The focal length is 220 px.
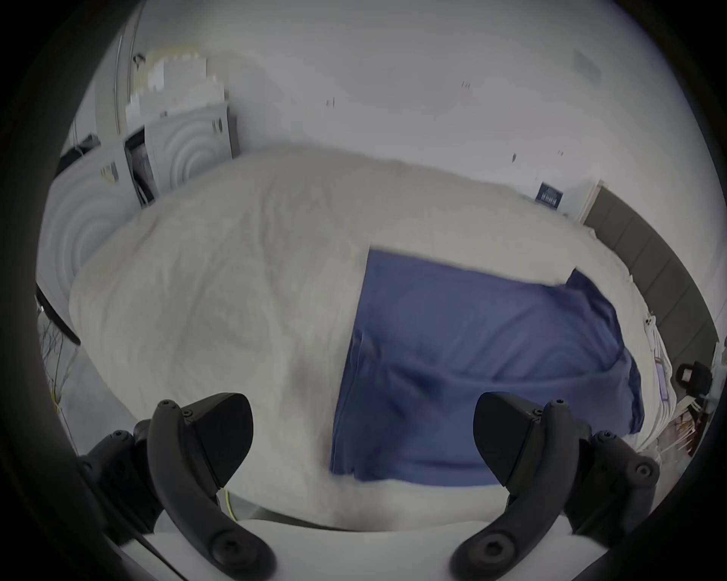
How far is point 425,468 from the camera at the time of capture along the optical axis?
15.9 cm

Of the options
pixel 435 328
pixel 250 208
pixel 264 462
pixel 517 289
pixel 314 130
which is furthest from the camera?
pixel 314 130

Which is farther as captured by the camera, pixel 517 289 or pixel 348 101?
pixel 348 101

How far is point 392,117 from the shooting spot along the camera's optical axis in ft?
2.685

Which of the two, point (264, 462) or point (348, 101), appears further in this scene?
point (348, 101)

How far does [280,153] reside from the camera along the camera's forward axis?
84.2 centimetres

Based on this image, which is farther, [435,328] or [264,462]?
[435,328]

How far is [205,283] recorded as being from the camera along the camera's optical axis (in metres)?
0.285

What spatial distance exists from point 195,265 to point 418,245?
417 mm

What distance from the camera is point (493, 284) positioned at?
33.7cm

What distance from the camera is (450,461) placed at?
0.533 ft

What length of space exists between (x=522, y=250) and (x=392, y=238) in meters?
0.344

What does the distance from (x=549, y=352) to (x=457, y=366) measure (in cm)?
17.7

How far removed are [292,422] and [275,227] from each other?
348mm

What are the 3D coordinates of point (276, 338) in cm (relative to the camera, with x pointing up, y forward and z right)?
(-5.7, 24.2, -10.6)

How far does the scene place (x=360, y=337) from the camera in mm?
256

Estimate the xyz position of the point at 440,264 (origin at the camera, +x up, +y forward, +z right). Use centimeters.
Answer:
(4.7, 35.8, 13.4)

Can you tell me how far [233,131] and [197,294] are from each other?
1323 mm

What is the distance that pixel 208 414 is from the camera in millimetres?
51

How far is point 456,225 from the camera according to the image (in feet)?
1.510

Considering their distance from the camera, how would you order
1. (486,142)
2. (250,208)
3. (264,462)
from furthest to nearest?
(486,142) → (250,208) → (264,462)

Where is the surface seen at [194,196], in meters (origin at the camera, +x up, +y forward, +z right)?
(0.306, 0.504, -0.548)

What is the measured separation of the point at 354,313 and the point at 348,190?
389 millimetres
